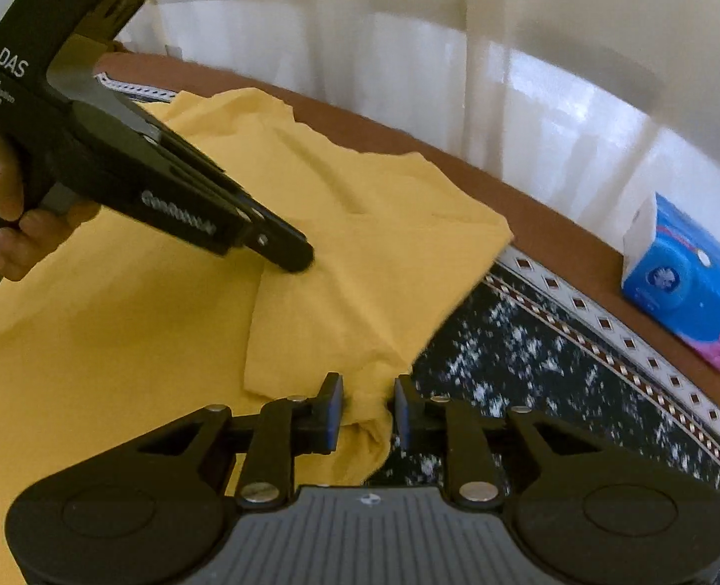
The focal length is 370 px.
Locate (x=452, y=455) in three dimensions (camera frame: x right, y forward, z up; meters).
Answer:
(0.018, 0.068, -0.033)

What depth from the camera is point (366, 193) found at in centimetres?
24.8

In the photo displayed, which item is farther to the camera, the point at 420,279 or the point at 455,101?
the point at 455,101

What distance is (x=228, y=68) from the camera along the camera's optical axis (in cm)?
46.0

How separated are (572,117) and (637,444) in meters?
0.261

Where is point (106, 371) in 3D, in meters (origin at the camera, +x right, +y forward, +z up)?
(-0.141, 0.168, -0.043)

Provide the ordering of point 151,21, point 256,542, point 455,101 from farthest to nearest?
1. point 151,21
2. point 455,101
3. point 256,542

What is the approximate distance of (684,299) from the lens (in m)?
0.189

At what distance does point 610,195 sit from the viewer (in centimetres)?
27.2

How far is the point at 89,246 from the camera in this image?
212 millimetres

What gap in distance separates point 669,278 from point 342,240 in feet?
0.746

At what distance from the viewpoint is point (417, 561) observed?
0.040 meters

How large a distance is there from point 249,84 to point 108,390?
16.64 inches

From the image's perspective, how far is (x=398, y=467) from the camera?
0.151 metres

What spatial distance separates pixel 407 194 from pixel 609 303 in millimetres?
172

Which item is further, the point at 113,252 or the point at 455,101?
the point at 455,101

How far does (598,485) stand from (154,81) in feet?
2.103

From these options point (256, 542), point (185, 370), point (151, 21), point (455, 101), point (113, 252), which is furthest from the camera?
point (151, 21)

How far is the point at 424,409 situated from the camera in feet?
0.325

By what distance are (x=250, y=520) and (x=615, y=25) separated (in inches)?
13.88

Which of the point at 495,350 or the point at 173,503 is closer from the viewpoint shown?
the point at 173,503

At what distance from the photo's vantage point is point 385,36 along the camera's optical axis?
12.00 inches

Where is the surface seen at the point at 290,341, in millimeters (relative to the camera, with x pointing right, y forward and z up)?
(-34, 178, -24)
